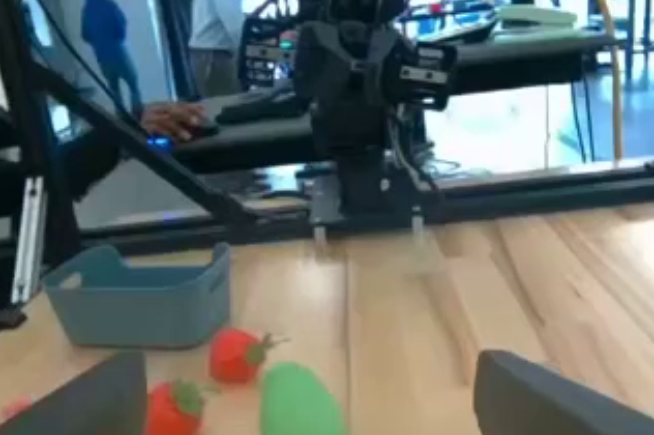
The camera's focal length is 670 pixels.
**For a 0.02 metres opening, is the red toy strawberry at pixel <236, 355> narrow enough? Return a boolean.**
False

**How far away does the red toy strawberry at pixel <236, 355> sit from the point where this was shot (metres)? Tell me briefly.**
Looking through the camera, the red toy strawberry at pixel <236, 355> is about 0.489 metres away.

